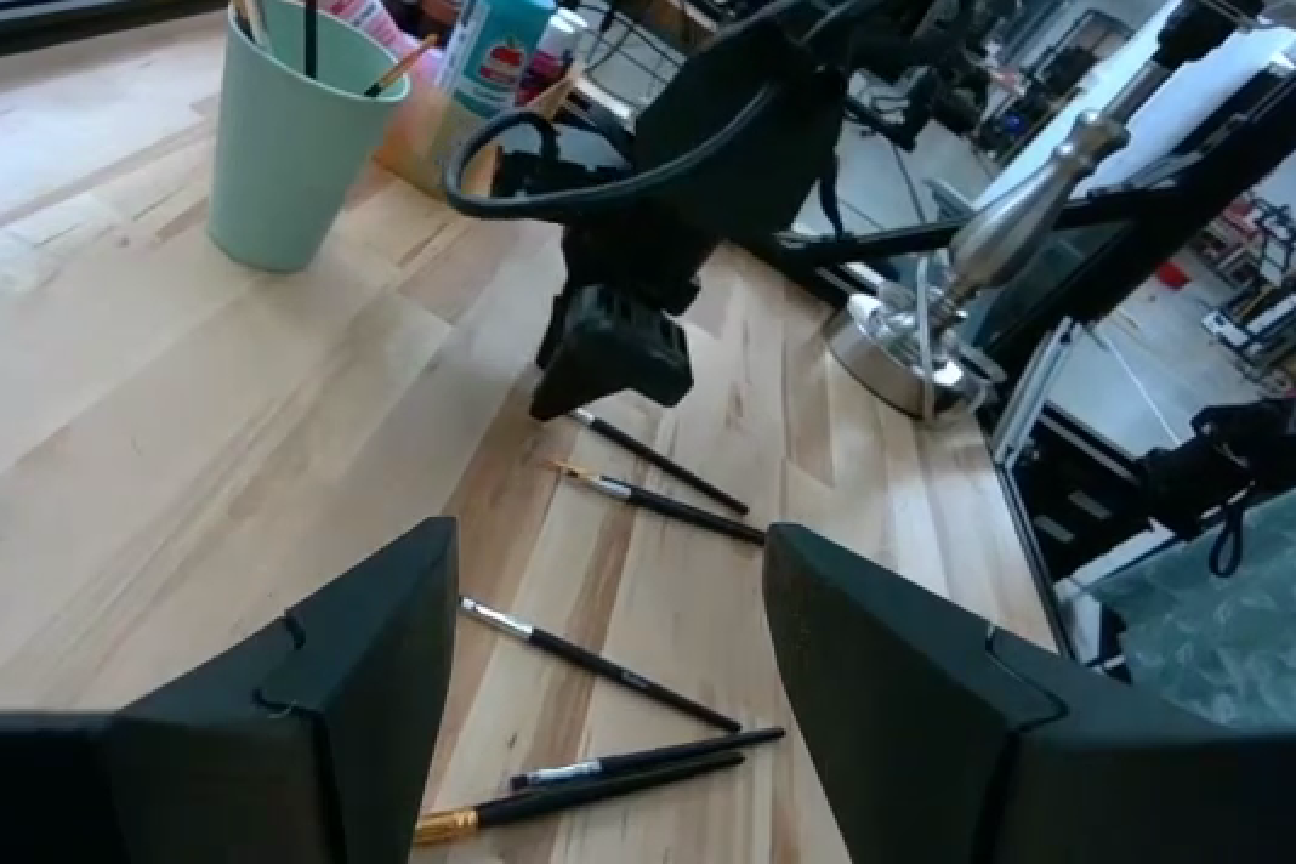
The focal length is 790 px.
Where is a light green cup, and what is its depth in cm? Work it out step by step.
Pixel: (299, 134)
Edges: (219, 129), (376, 145)
Span in pixels = √((376 - 219)² + (145 - 129)²) = 158 px
Physical span ≈ 6.9 cm
Distance from the camera = focal length × physical span / span in pixels = 790 × 6.9 / 158 = 34.5 cm
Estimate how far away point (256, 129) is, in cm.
33.8
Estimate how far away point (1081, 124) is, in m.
0.59
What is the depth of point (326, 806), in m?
0.06
